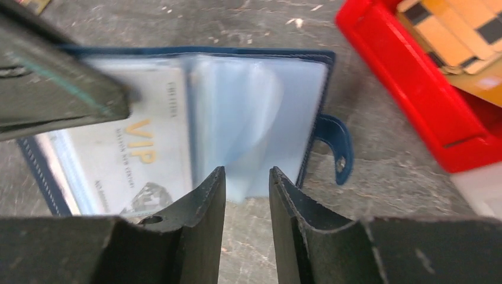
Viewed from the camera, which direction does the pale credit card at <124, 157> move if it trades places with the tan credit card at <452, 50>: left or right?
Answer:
Right
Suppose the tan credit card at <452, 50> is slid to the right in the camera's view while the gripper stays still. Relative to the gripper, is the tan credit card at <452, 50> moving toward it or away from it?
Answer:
Away from it
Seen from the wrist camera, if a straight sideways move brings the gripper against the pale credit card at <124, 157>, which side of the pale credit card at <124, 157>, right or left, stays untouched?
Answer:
Left
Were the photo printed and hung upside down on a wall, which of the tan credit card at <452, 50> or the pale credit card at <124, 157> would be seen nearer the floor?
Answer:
The tan credit card
